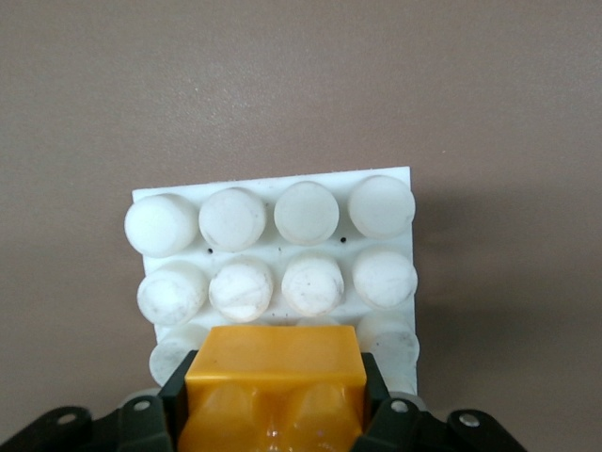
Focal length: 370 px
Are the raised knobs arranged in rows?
Yes, they are.
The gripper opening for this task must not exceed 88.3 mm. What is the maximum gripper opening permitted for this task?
88.3 mm
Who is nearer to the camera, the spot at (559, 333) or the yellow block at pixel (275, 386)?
yellow block at pixel (275, 386)
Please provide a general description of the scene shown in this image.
A glossy yellow-orange block is held between black gripper fingers at the bottom of the view. Behind it is a white rectangular piece with rows of round white knobs, set against a plain brown surface. A soft shadow falls to the right of the white piece.
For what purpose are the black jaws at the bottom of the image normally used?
Grasping and holding objects.
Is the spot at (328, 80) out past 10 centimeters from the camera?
Yep.
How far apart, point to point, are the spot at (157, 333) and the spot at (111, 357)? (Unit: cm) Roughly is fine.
3
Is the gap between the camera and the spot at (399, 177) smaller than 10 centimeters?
Nope.
